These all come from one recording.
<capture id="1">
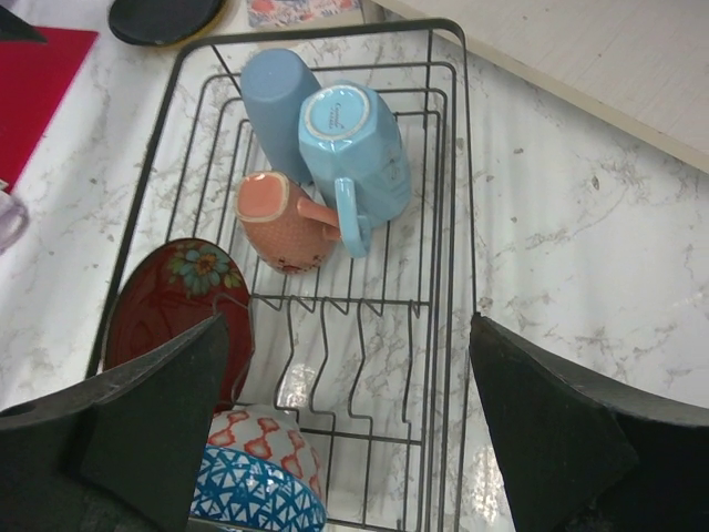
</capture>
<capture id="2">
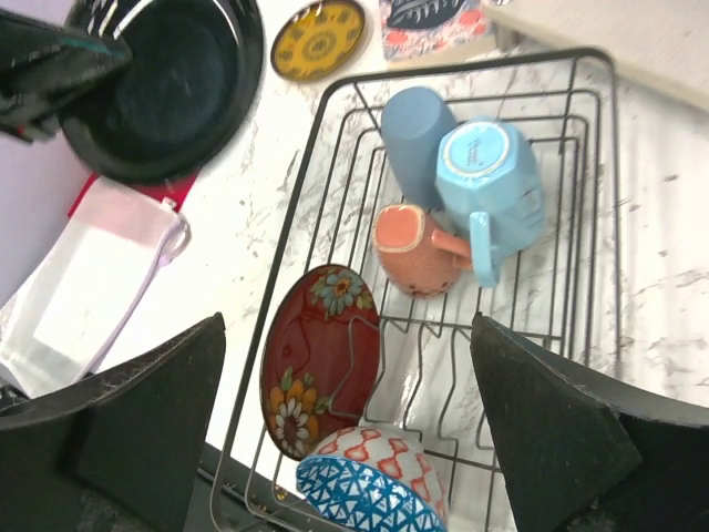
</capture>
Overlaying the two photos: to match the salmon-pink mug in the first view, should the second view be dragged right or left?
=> Left.
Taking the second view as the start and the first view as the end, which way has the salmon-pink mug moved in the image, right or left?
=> Left.
